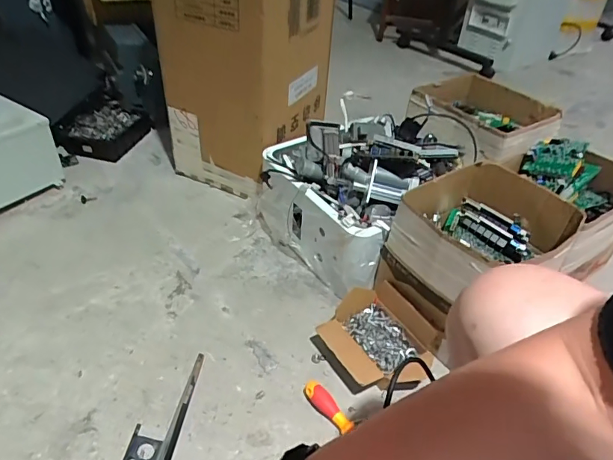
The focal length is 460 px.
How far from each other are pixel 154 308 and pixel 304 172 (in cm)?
43.3

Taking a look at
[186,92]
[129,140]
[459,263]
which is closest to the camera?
[459,263]

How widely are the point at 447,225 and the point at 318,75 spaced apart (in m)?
0.493

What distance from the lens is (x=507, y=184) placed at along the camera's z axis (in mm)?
922

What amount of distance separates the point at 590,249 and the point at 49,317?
1.128m

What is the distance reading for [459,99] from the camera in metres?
1.233

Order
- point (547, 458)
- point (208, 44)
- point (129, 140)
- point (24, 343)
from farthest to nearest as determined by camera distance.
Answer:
point (129, 140) → point (208, 44) → point (24, 343) → point (547, 458)

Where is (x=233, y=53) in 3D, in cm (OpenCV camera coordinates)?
(-15.3, -37.1, 96.7)

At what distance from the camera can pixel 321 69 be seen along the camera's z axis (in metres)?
1.141

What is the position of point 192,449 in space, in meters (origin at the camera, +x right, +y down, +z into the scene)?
(-0.188, 0.363, 0.761)

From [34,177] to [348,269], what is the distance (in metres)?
0.825

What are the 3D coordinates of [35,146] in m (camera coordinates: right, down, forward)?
(-0.666, -0.205, 1.133)

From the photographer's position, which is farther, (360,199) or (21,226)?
(21,226)

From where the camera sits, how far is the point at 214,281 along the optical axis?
41.01 inches

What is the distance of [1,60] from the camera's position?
1.327 m

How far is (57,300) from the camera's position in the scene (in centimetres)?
97.9

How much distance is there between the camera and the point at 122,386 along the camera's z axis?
33.15 inches

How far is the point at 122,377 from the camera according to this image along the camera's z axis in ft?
2.803

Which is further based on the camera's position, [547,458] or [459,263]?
[459,263]

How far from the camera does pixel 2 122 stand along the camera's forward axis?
109.4cm

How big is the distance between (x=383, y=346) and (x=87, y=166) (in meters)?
0.936

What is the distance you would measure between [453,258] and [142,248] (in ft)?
2.297

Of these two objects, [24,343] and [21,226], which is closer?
[24,343]
